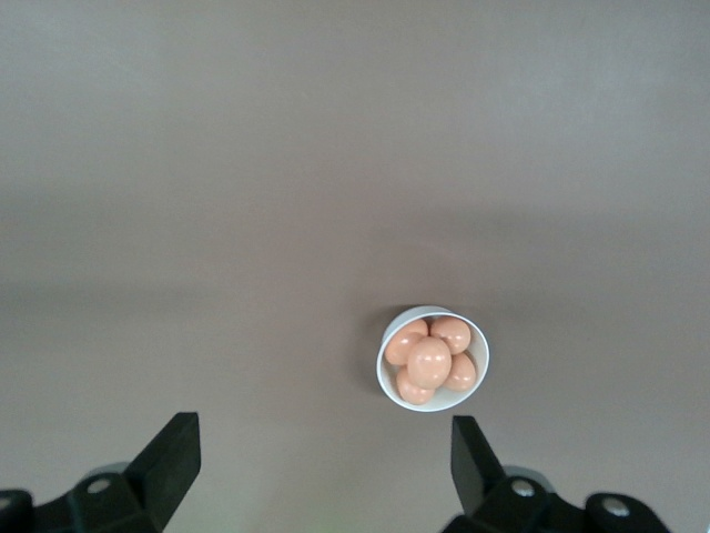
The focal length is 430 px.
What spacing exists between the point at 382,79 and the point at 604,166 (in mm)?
250

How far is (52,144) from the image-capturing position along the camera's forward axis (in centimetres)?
39.5

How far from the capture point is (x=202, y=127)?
1.317 ft

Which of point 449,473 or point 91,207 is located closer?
point 91,207

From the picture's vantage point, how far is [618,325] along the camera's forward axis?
0.512m

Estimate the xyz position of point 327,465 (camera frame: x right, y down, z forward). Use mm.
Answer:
(-38, 250, 540)

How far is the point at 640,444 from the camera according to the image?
0.575 metres

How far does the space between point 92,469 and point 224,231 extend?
34.4 centimetres

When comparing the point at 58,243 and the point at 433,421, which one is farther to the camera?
the point at 433,421

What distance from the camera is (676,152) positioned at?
449mm

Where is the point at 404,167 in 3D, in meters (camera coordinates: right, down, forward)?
(0.047, -0.101, 0.430)

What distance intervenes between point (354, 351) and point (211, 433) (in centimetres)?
20.0

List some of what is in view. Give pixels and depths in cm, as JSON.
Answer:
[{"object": "topmost egg", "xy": [427, 362], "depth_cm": 41.8}, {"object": "bowl", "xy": [391, 389], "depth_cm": 46.7}]

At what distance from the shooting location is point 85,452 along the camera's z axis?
50.4 cm

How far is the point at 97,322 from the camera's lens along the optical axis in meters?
0.454

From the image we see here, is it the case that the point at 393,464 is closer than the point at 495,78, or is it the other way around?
the point at 495,78

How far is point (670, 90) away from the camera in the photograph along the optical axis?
0.428m

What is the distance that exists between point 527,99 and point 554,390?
347 mm
